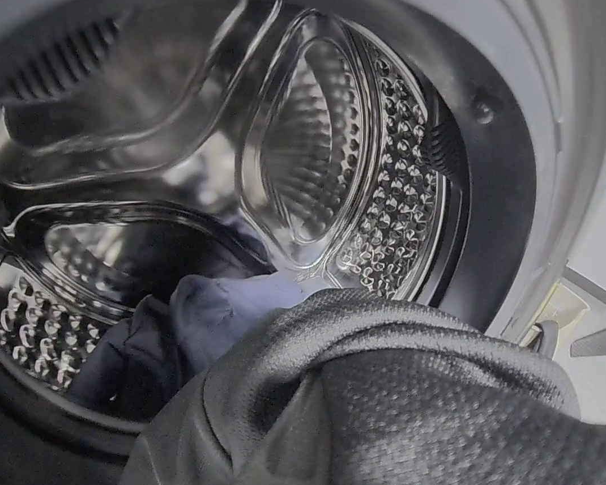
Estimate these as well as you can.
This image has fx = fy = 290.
What's nearer the camera in this picture, the point at 536,187 or the point at 329,89?
Answer: the point at 536,187
Depth to the point at 587,130, please. Roughly is fine.
Answer: about 0.12 meters
I'd like the distance from the camera to the steel drum at 287,150. Roughly is fine.
Answer: about 0.38 meters
Please tell me the depth of the point at 207,301 as seen from the camera. Roughly is fine.
Answer: about 0.33 meters
Tell me: the point at 297,171 or the point at 196,344, which is nearer the camera?
Answer: the point at 196,344
Estimate, in the real 3D scene, the distance from the point at 296,200 to the steel drum at 287,150. Roughly is fine.
Answer: about 0.08 meters
Estimate the distance from the camera to the point at 296,200. Roughly is fine.
Answer: about 0.43 meters
